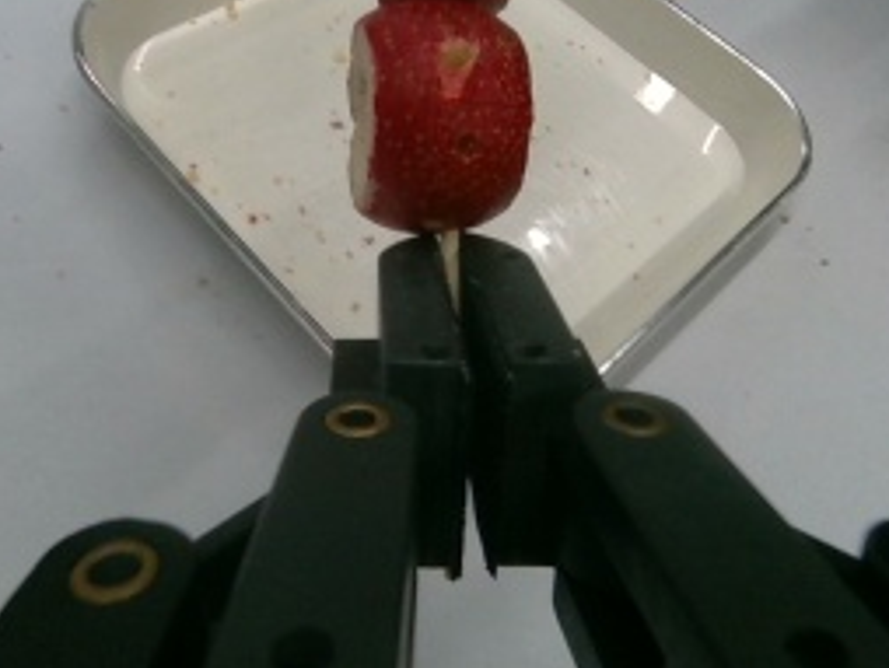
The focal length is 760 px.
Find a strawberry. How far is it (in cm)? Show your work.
Location: (435, 78)
Opposite edges: (439, 1), (439, 229)
Size in pixels = 229 - 1 = 228 px
Real size ≈ 2.7 cm
Distance from the camera = focal length · real size / size in pixels = 760 · 2.7 / 228 = 9.0 cm
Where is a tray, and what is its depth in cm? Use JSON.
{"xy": [670, 159], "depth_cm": 20.8}
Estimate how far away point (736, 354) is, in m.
0.18
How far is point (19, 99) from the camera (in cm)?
18.8
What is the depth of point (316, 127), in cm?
19.4
